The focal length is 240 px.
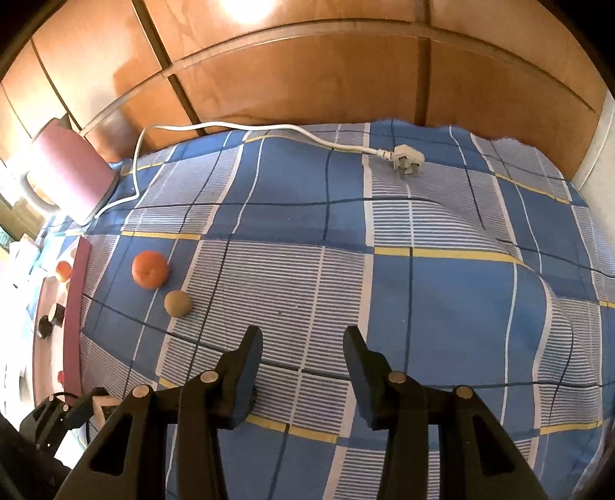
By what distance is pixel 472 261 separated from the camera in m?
0.15

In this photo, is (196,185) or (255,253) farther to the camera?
(196,185)

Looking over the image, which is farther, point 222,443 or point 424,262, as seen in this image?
point 424,262

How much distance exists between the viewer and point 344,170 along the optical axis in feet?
0.71

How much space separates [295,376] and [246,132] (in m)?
0.32

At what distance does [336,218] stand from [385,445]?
0.650ft

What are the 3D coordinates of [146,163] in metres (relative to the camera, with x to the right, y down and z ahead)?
(-0.313, -0.210, 0.364)

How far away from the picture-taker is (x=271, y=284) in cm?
20.2

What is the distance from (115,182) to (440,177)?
22.70 inches

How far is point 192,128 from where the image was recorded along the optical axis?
294 mm

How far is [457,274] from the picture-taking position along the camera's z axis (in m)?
0.16

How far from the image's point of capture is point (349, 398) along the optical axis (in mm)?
147

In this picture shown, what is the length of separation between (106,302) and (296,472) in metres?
0.29

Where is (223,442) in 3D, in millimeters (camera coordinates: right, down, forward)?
(-62, 136, 142)

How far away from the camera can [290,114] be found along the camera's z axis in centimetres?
31.9

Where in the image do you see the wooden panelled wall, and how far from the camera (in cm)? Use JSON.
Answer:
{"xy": [308, 69], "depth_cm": 24.5}

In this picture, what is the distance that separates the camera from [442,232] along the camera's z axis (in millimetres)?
170

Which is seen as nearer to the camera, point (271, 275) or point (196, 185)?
point (271, 275)
